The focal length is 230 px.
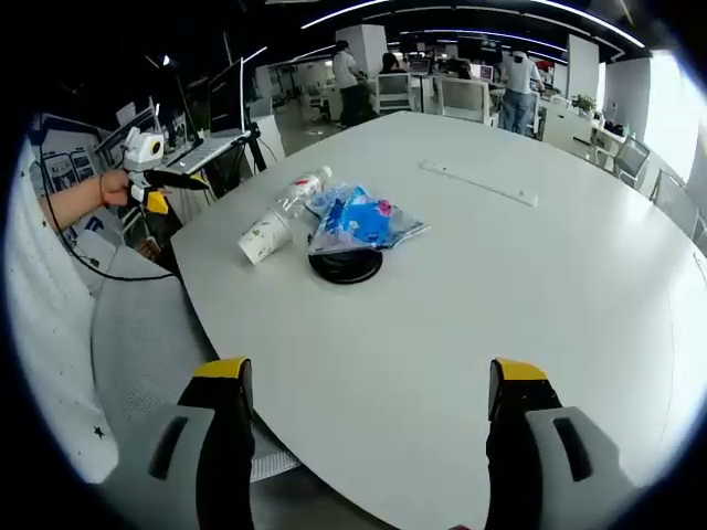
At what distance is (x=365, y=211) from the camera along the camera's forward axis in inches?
14.57

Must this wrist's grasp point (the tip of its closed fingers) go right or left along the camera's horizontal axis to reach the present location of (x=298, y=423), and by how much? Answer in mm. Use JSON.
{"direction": "left", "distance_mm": 82}

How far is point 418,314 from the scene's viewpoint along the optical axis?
274 millimetres

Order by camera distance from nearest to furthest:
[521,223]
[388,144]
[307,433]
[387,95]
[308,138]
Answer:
[307,433] < [521,223] < [388,144] < [387,95] < [308,138]

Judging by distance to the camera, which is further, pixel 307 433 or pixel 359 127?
pixel 359 127

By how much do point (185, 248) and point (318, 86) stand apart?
16.128 feet

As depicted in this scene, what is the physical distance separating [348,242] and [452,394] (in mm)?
223

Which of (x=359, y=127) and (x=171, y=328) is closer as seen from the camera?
(x=171, y=328)

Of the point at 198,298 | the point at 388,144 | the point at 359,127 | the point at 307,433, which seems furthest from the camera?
the point at 359,127

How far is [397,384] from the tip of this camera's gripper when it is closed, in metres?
0.122

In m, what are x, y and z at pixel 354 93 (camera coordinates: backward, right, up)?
(-2.989, -0.175, 2.559)

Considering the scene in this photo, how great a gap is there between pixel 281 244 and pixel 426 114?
1022 millimetres

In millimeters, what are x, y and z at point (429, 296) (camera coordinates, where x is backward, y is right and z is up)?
(-289, 82, -50)

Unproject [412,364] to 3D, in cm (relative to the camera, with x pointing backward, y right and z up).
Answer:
(-23.1, 5.1, -11.7)

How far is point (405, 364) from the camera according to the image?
0.232 metres

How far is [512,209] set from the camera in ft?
1.283

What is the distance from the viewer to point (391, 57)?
7.299 ft

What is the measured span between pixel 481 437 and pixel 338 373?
0.172m

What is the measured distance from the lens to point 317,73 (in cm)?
392.6

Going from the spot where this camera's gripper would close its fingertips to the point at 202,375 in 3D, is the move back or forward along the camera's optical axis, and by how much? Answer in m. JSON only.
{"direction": "back", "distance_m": 0.051}

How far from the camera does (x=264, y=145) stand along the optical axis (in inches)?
70.42

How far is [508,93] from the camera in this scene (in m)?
1.702

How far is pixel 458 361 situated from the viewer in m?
0.224

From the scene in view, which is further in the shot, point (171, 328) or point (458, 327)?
point (171, 328)

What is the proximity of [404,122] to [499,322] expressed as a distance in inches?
36.13

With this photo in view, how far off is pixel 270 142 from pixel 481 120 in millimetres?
1894

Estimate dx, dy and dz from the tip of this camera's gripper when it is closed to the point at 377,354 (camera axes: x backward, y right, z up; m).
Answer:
(-0.117, 0.002, -0.054)
